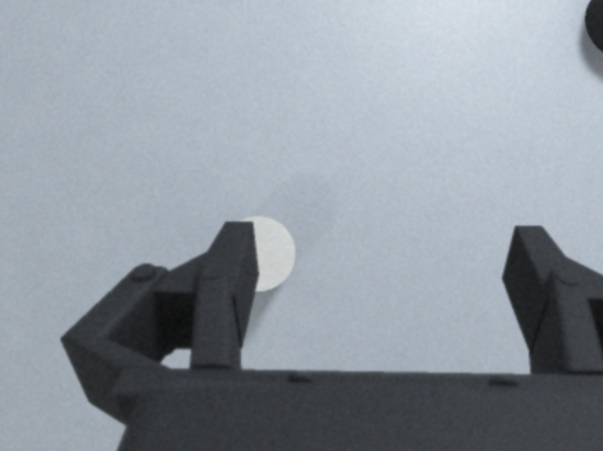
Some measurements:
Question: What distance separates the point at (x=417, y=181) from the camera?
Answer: 35.7 cm.

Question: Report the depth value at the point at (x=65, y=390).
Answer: 34.3 cm.

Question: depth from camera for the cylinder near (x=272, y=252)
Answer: 31.1 cm.

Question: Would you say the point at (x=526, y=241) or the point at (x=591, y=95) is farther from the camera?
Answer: The point at (x=591, y=95).

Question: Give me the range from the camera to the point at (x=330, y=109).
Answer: 35.8 cm.

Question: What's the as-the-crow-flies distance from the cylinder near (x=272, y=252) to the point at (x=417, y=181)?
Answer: 12.1 cm.

